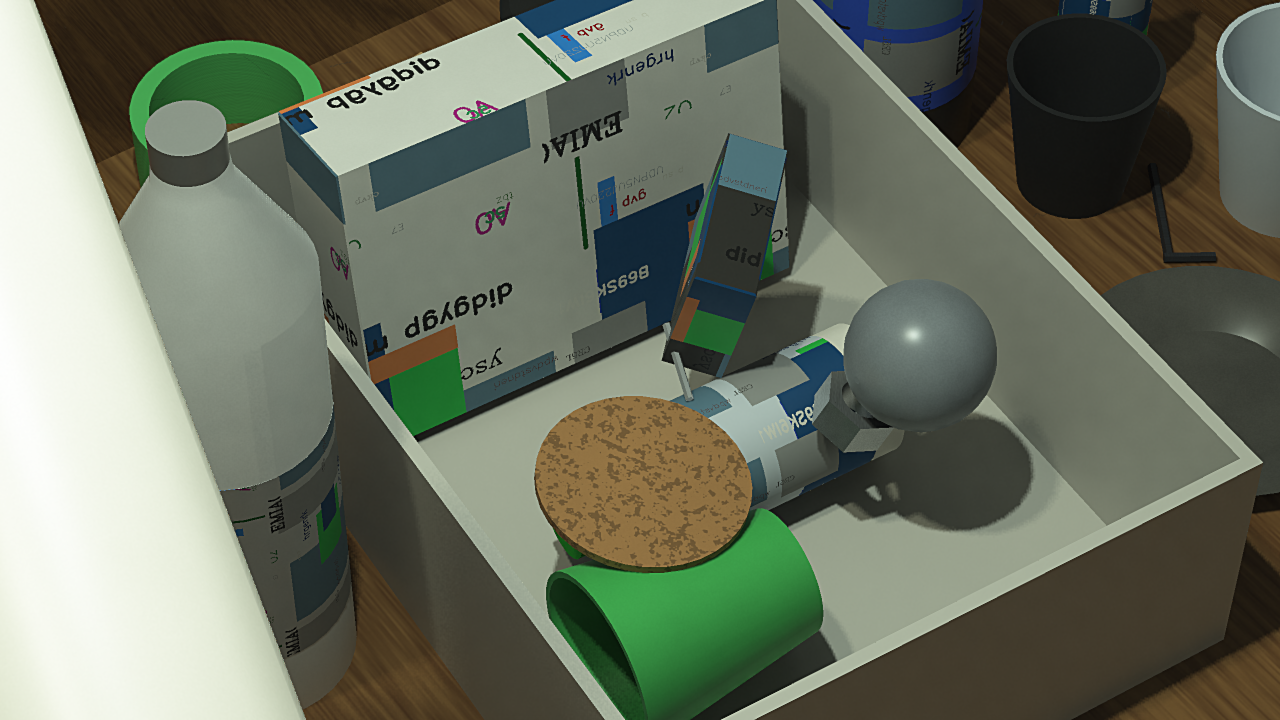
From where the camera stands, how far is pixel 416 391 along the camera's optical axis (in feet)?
4.858

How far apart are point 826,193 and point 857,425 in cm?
21.1

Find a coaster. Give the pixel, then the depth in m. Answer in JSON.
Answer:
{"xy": [643, 484], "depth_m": 1.374}

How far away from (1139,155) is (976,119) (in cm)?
8.5

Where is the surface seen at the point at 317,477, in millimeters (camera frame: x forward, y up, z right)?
(1312, -48, -131)

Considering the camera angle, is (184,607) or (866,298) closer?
(184,607)

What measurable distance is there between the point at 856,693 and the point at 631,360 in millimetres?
300

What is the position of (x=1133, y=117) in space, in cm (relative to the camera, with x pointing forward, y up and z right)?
(154.7, 11.6, 23.6)

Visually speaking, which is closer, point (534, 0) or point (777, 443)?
point (777, 443)

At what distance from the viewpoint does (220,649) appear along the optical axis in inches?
25.62

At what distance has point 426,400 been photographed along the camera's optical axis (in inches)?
58.55

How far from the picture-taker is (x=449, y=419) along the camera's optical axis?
4.928 ft

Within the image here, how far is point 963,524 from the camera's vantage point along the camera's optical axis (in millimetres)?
1471

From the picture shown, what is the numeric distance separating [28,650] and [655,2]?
2.839ft

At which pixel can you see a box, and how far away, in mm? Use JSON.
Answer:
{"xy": [726, 255], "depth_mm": 1410}

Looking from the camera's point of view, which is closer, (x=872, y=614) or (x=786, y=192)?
(x=872, y=614)

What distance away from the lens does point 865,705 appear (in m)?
1.294

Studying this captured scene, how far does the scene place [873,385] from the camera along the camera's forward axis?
1.383 meters

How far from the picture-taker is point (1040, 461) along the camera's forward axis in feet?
4.908
